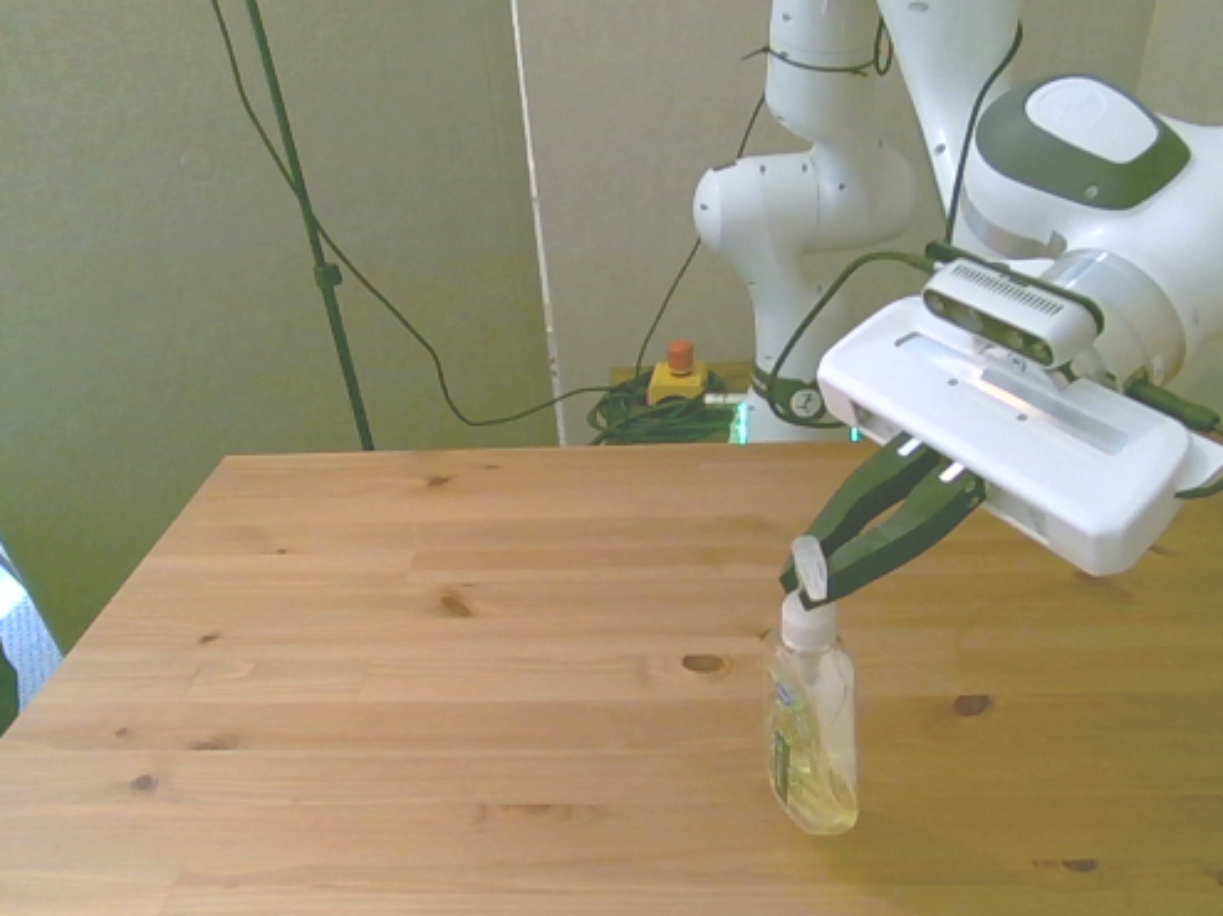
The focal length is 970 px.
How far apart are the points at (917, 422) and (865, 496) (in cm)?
4.8
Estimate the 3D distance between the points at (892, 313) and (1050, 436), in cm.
12.8
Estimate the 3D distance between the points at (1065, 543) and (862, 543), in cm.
9.0
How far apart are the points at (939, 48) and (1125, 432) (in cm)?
34.8
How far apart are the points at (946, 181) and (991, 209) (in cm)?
14.6
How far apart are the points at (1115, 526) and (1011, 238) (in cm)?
20.2
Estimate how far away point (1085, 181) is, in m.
0.49
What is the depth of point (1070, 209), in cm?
49.9
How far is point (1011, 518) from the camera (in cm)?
46.9
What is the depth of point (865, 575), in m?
0.47
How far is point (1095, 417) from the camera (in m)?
0.46
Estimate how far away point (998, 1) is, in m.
0.64
